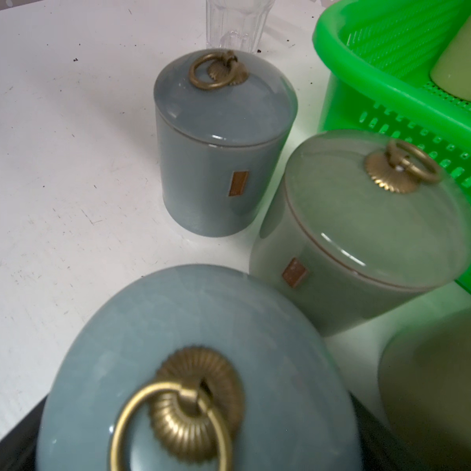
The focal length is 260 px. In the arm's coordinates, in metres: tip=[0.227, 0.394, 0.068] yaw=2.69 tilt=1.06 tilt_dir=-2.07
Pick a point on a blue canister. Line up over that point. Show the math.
Blue canister: at (186, 347)
Going straight down, the gripper lands at: (198, 383)
Gap right in the image ≈ -0.006 m
Gap up in the image ≈ 0.004 m
Image right, in the arm's axes = (cos(yaw), sin(yaw)) = (cos(2.69), sin(2.69)) = (-0.900, 0.436)
Image up, in the arm's axes = (-sin(yaw), cos(yaw)) = (-0.436, -0.900)
Move = gap right × image right + gap up × image up = -0.006 × (-0.900, 0.436) + 0.004 × (-0.436, -0.900) = (0.004, -0.006) m
Target = tip + move = (0.227, 0.394) + (0.004, -0.006) = (0.231, 0.388) m
Length of the move = √(0.004² + (-0.006)²) = 0.007 m
Lined up before moving (within 0.02 m)? 0.007 < 0.02, so yes
